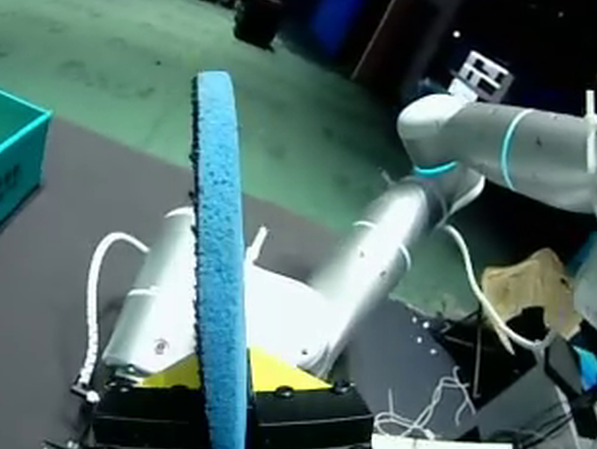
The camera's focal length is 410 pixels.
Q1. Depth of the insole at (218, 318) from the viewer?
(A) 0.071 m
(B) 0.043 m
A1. A

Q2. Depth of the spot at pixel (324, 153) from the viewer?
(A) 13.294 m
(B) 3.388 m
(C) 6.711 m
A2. B

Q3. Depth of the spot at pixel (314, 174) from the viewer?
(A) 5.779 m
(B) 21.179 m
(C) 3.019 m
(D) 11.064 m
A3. C

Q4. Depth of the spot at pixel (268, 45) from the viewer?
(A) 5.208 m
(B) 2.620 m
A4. A

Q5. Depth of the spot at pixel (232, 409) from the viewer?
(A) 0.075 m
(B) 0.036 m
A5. A

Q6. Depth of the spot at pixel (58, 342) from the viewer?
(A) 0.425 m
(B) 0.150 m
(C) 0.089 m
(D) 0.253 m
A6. A

